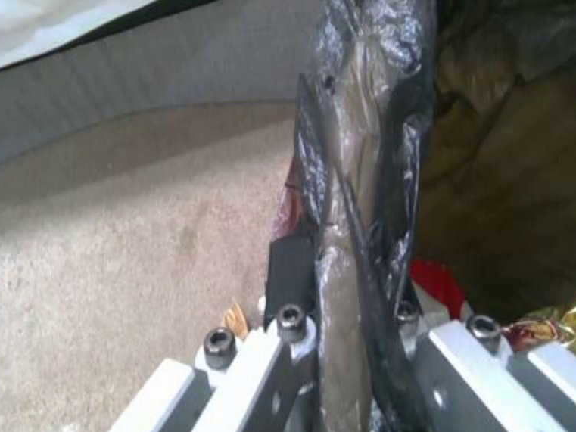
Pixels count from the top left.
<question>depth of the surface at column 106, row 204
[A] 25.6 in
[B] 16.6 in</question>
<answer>A</answer>
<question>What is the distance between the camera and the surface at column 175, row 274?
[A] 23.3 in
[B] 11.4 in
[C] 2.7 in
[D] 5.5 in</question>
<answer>A</answer>
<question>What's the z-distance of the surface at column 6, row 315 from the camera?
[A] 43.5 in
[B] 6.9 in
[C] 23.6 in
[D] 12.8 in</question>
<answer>C</answer>
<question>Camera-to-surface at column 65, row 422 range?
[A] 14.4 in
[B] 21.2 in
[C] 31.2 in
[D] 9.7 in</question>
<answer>B</answer>
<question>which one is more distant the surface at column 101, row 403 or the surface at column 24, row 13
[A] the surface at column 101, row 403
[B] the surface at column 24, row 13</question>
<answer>A</answer>
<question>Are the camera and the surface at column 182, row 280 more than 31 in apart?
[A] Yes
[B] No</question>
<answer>B</answer>
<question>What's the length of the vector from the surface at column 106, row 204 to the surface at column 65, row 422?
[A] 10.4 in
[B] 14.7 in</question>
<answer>A</answer>
